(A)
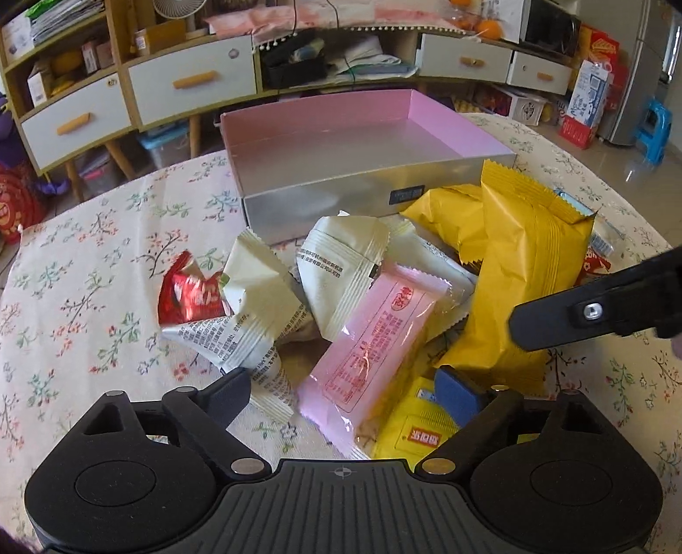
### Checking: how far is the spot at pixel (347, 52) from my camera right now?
88.2 centimeters

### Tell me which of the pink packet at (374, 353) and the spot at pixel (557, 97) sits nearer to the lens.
the pink packet at (374, 353)

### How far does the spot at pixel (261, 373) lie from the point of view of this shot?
13.9 centimeters

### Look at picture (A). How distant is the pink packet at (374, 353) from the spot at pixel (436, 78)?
116.4 centimeters

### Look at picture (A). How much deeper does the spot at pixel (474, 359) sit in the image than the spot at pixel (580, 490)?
10.5 centimeters

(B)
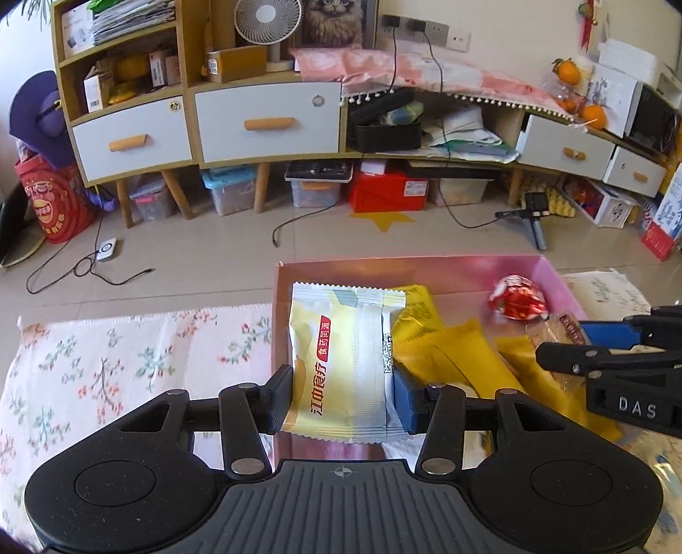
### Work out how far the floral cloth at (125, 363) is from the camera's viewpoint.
21.6 centimeters

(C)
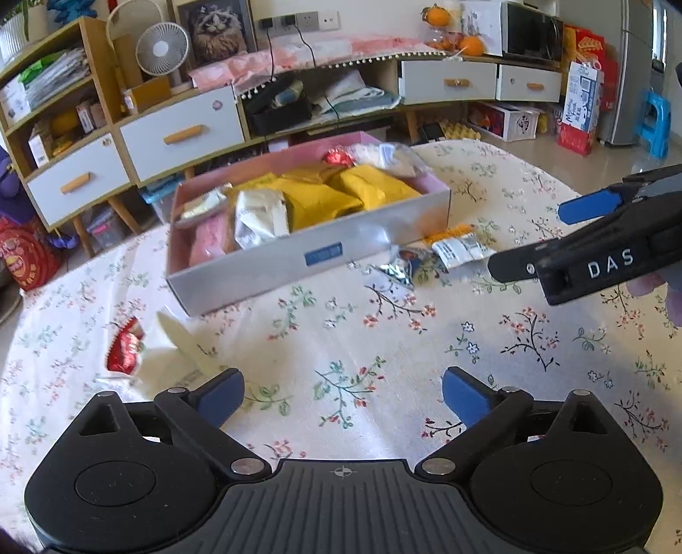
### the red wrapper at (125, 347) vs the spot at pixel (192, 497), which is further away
the red wrapper at (125, 347)

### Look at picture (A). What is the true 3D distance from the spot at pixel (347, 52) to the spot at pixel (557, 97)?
115.2 centimeters

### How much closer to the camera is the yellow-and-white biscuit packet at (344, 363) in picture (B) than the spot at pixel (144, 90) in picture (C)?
55.1 centimeters

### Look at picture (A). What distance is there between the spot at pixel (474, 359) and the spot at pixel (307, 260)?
9.6 centimeters

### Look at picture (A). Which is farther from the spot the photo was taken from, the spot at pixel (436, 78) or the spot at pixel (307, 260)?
the spot at pixel (436, 78)

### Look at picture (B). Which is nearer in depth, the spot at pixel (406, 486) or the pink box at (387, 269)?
the spot at pixel (406, 486)

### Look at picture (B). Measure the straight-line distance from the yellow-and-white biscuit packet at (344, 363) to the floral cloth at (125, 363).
19.4 centimeters

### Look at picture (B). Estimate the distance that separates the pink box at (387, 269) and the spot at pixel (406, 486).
21.2 centimeters

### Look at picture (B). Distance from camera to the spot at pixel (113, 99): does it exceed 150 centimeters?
no

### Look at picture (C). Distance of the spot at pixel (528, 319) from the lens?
21.1 centimeters

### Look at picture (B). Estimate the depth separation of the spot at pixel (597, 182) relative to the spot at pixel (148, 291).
29.8 centimeters

